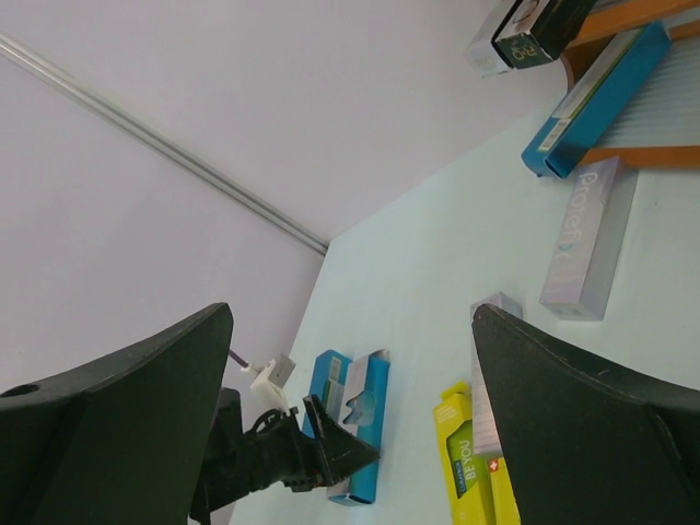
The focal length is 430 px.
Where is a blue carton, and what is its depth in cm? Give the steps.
Position in the image: (592, 106)
Edges: (578, 81), (618, 113)
Apparent span = √((618 − 578)² + (113 − 81)²) = 51 px
True span ≈ 5.9 cm
Depth = focal length × true span ÷ apparent span = 430 × 5.9 ÷ 51 = 49.7 cm
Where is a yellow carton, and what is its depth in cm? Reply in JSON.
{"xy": [467, 480], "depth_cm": 38.5}
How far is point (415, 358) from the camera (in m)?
0.582
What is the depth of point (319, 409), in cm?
49.1
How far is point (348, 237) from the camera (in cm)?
103.8
